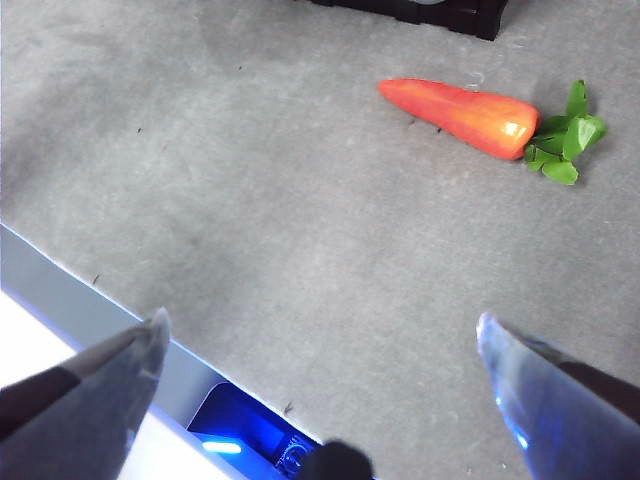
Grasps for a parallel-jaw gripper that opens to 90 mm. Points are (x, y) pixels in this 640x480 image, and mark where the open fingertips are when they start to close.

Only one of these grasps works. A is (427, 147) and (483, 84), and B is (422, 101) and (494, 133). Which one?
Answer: A

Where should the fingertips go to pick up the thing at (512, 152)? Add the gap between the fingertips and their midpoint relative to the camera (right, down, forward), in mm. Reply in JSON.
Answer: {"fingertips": [[449, 159], [533, 102]], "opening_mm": 77, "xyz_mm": [126, -83, 349]}

